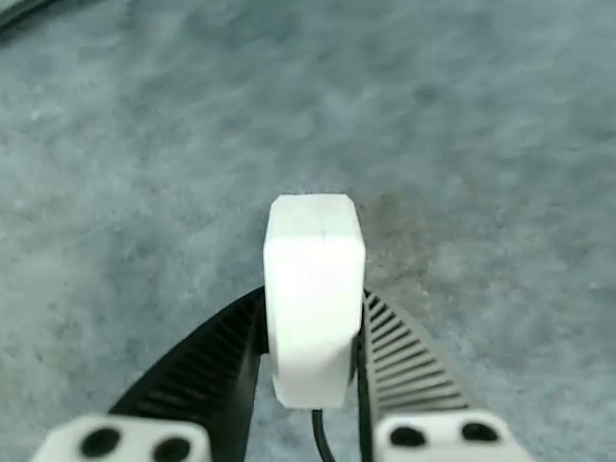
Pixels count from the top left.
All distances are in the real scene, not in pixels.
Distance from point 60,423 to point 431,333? Approximately 150 mm.
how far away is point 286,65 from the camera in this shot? Approximately 113 mm.
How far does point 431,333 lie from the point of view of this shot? Approximately 144 mm.
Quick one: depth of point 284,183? Approximately 126 mm.
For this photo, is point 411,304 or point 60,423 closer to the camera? Point 411,304.
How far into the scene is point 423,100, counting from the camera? Approximately 114 mm.
